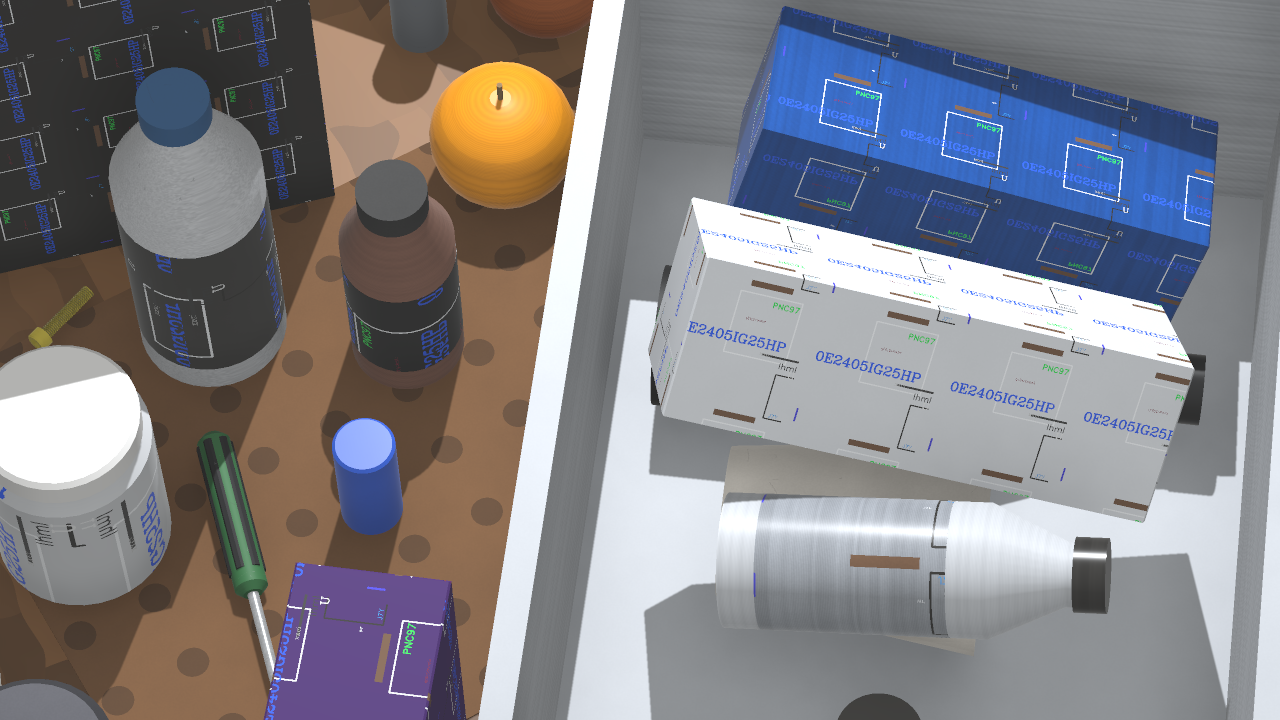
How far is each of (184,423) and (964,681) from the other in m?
0.355

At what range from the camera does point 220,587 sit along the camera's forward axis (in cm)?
197.3

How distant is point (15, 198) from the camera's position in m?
2.005

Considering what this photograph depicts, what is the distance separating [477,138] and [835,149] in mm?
181

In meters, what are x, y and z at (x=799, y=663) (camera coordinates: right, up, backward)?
(0.066, -0.126, -1.947)

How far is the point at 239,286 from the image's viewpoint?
1961 mm

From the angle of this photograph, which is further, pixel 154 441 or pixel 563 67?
pixel 563 67

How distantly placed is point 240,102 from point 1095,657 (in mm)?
430

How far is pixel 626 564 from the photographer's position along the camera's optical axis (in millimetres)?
1972

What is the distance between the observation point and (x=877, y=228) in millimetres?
1952

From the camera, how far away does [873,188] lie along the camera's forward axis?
193.4cm

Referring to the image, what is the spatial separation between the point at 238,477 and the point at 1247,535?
426 mm

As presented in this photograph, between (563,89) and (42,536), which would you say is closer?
(42,536)

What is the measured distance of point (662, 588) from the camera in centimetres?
196.6

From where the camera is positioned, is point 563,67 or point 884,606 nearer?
point 884,606

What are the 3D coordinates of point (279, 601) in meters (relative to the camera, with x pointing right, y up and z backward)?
(-0.152, -0.102, -1.969)

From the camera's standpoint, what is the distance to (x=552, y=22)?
2.078m
